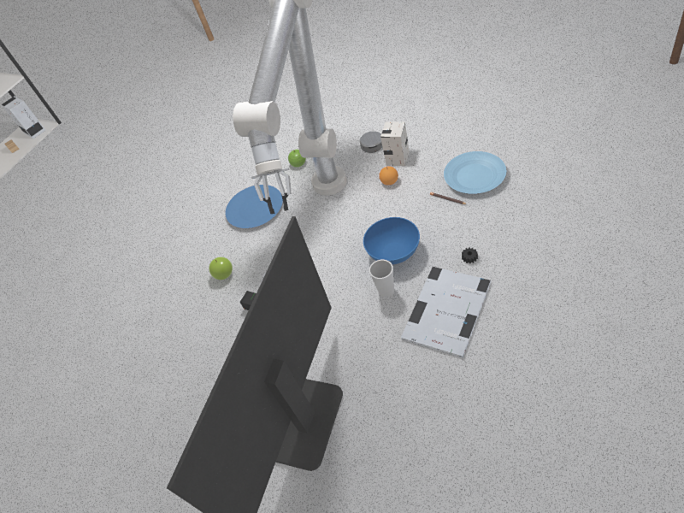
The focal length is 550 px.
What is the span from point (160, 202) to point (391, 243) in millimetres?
909

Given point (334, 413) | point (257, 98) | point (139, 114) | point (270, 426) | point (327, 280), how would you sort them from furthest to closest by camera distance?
point (139, 114), point (327, 280), point (257, 98), point (334, 413), point (270, 426)

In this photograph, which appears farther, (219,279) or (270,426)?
(219,279)

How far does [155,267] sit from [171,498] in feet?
2.533

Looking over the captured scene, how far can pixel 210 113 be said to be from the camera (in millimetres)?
2333

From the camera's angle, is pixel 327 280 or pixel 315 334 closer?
pixel 315 334

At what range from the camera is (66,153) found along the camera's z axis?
2369 mm

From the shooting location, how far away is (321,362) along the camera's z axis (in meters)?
1.470

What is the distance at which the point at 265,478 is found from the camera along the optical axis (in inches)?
47.52

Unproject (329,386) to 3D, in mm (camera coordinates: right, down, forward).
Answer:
(-32, 334, 1409)

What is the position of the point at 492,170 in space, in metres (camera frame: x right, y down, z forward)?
(0.486, -0.277, 1.774)

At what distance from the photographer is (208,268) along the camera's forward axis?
1.770 m

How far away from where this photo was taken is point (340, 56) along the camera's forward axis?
2.404m

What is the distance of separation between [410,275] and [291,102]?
3.425 ft

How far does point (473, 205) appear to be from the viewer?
5.596 feet

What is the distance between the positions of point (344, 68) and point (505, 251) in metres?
1.183

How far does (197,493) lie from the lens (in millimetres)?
956

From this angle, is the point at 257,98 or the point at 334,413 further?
the point at 257,98

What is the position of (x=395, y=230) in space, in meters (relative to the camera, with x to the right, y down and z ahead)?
(0.163, -0.079, 1.676)

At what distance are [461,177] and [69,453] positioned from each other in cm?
139.3

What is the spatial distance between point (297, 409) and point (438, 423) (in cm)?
33.3

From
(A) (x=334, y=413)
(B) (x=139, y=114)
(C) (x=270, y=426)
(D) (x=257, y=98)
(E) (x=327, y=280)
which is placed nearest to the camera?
(C) (x=270, y=426)

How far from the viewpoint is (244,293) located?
5.324ft
